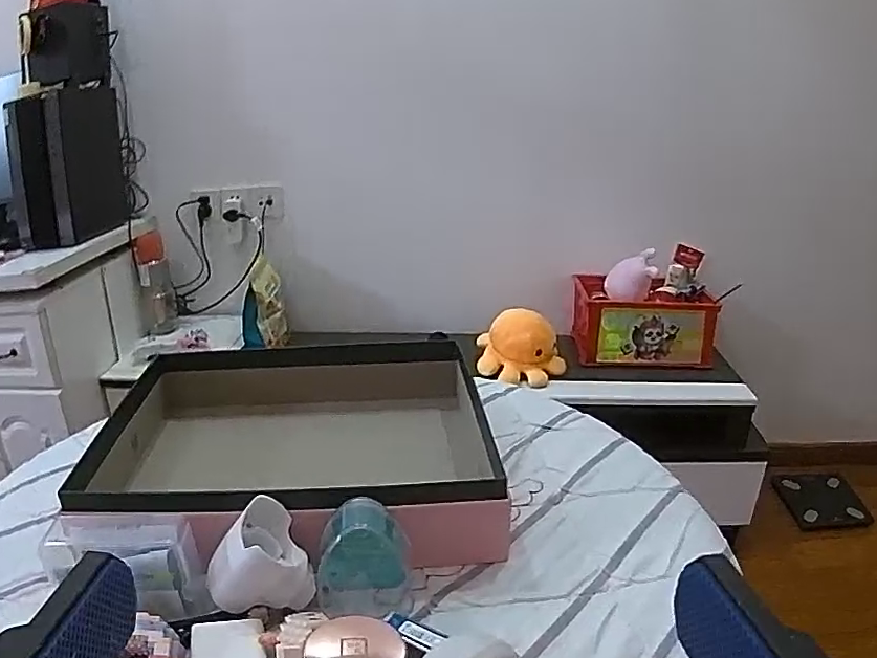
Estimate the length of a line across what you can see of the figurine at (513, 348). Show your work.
Physical size ≈ 15.7 cm
Edge pixels: (483, 348), (555, 348)
Size in the image = 555 - 483 = 72 px
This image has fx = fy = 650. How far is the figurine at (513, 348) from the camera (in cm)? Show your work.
Distance from the camera = focal length × physical size / size in the image = 650 × 15.7 / 72 = 141.7 cm
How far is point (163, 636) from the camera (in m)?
0.291
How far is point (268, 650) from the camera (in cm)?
30.7
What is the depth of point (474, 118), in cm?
144.8
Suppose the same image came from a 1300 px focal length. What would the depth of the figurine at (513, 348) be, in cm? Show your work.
Distance from the camera = focal length × physical size / size in the image = 1300 × 15.7 / 72 = 283.5 cm
